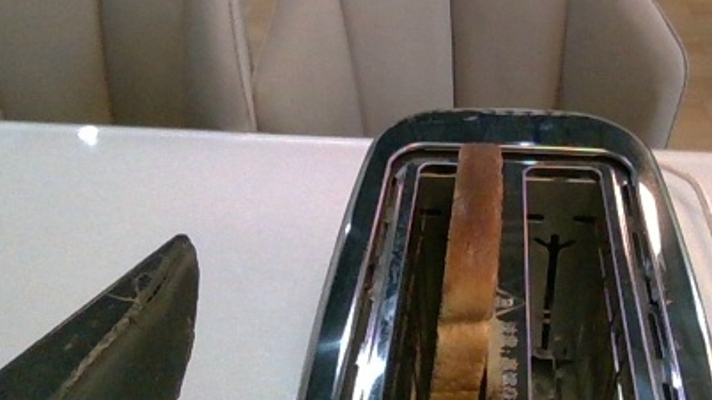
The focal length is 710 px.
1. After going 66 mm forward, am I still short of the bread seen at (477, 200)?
yep
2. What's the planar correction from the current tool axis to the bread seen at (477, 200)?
right by 11 mm; down by 104 mm
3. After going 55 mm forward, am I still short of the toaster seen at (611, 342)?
yep
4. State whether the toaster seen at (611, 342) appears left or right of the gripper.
right
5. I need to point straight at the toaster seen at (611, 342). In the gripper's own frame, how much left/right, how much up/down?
right by 65 mm; down by 153 mm
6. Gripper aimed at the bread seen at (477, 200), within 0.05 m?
nope
